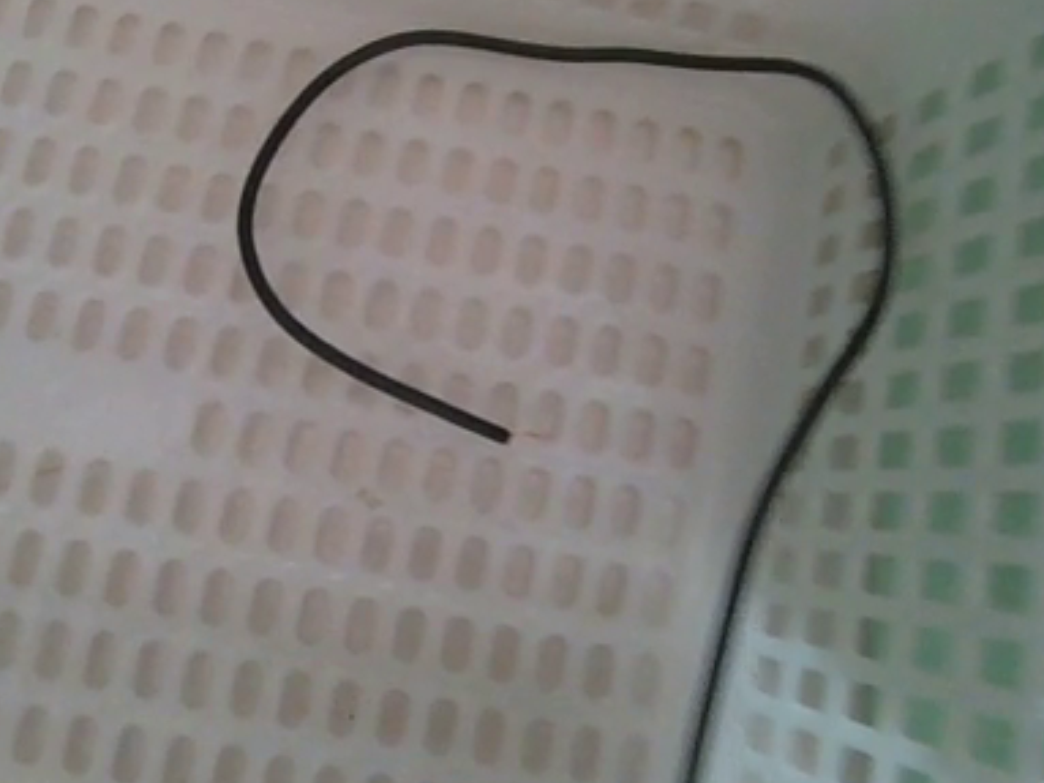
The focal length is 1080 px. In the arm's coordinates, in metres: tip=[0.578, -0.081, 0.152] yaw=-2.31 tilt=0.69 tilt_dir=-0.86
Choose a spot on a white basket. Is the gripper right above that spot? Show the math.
White basket: pixel (323, 672)
Spot straight below the gripper: (458, 668)
Error right in the picture ≈ -0.025 m
Error up in the picture ≈ 0.000 m
Picture right, in the arm's axes = (cos(yaw), sin(yaw)) = (cos(-2.31), sin(-2.31)) = (-0.674, -0.739)
Picture up, in the arm's axes = (-sin(yaw), cos(yaw)) = (0.739, -0.674)
Move = error right × picture right + error up × picture up = -0.025 × (-0.674, -0.739) + 0.000 × (0.739, -0.674) = (0.017, 0.018) m
New position = tip + move = (0.578, -0.081) + (0.017, 0.018) = (0.595, -0.063) m
Length of the move = √(0.017² + 0.018²) = 0.025 m
Lined up (within 0.02 m)? 0.025 ≥ 0.02, so no
